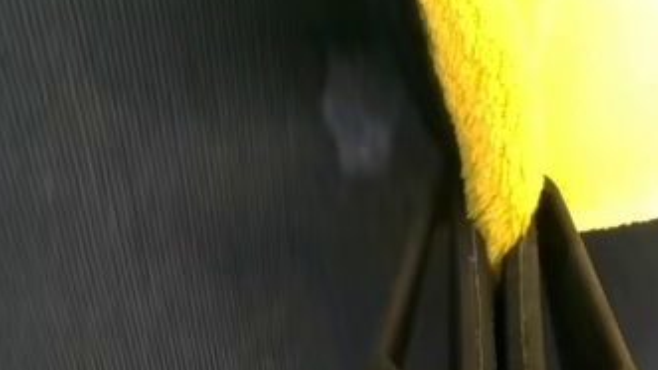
Is pixel 653,365 more remote from the camera than pixel 193,261?
Answer: Yes
Is pixel 173,285 more remote from the camera than pixel 86,2?
Answer: Yes
How far is pixel 116,237 from where the picture was taken?
Answer: Approximately 14.1 cm.
quick q: pixel 245,301 under 8 cm from the cam?
Answer: No
How far off is pixel 215,229 from whoever took this picture?
Answer: Estimated at 14.5 cm.
